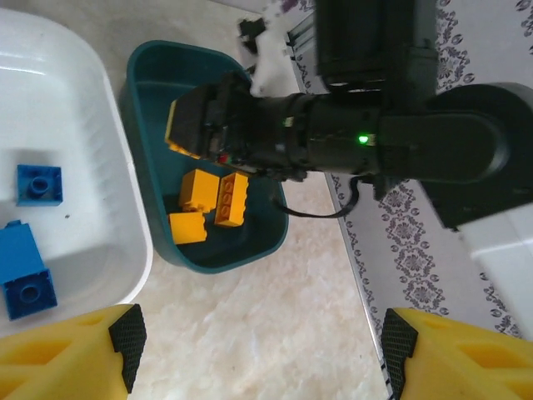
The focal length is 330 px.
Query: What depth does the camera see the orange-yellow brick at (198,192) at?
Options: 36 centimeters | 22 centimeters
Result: 36 centimeters
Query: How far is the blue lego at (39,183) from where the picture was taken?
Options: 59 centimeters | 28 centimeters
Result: 28 centimeters
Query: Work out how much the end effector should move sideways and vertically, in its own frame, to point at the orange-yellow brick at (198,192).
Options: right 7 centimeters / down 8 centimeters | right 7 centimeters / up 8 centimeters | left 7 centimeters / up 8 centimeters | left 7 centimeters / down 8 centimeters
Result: left 7 centimeters / down 8 centimeters
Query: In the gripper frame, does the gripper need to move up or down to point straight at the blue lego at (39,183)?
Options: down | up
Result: down
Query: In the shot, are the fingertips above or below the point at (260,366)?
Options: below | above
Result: above
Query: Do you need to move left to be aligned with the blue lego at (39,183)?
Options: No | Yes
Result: Yes
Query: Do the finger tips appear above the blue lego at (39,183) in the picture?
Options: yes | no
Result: no
